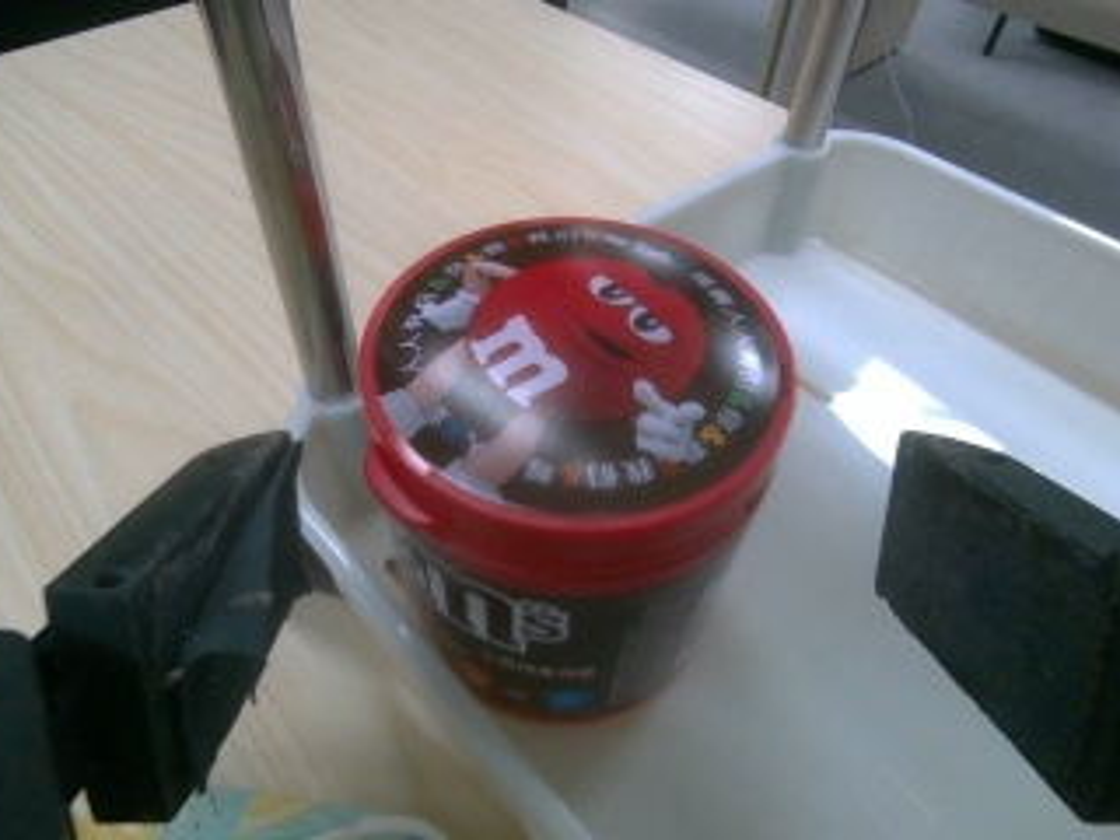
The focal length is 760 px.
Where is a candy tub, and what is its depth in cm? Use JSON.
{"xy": [579, 460], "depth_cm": 10.1}
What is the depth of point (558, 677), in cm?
12.9
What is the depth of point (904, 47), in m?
1.83
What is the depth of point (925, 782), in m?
0.15
